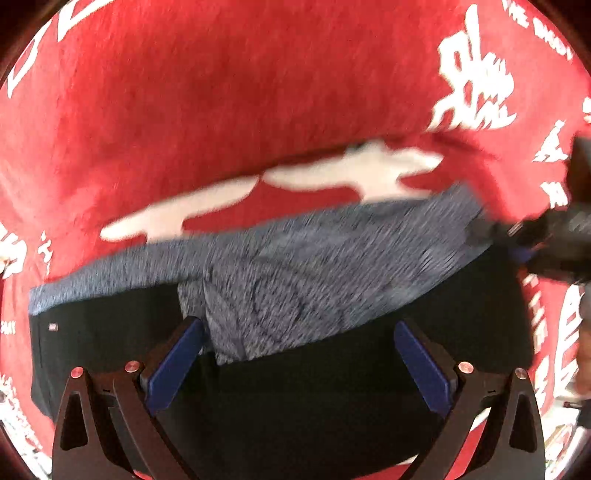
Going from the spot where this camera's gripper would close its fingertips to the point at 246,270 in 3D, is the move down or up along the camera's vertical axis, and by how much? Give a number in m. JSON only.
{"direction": "up", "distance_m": 0.025}

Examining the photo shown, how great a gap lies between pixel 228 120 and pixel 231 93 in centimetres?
2.1

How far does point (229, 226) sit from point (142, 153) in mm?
101

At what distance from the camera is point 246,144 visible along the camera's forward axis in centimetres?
15.7

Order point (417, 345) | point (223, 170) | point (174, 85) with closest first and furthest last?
1. point (417, 345)
2. point (174, 85)
3. point (223, 170)

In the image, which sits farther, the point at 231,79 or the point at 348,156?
the point at 348,156

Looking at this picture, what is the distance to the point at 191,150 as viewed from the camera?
153mm

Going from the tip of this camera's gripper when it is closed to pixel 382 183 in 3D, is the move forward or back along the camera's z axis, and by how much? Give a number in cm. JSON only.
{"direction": "forward", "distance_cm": 5.7}

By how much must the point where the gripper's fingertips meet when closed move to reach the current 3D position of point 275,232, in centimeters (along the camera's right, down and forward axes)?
(-1.2, -4.7, 0.8)

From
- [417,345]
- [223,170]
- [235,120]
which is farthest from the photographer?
[223,170]

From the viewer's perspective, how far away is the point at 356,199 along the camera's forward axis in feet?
0.60

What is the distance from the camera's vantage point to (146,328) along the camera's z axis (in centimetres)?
11.9

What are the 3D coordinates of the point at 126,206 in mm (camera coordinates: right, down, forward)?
(-173, -46, 181)

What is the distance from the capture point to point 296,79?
0.12 meters

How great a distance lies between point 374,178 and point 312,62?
0.11m

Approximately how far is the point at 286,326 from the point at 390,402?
72 mm

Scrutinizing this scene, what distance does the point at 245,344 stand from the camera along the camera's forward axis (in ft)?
0.38

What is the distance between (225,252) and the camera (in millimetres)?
134

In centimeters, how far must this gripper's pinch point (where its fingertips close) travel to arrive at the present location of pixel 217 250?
6.1

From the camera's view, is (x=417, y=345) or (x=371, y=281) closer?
(x=417, y=345)

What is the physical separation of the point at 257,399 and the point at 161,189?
18.7 centimetres

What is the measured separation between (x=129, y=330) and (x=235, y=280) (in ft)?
0.30

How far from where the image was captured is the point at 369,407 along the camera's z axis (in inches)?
3.74

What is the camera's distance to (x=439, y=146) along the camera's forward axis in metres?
0.20

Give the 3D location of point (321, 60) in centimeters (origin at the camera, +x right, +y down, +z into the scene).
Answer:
(1.6, -12.8, 11.1)

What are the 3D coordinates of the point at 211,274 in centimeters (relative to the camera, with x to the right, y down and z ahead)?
(-5.0, 1.3, 12.7)

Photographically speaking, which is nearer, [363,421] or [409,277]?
[363,421]
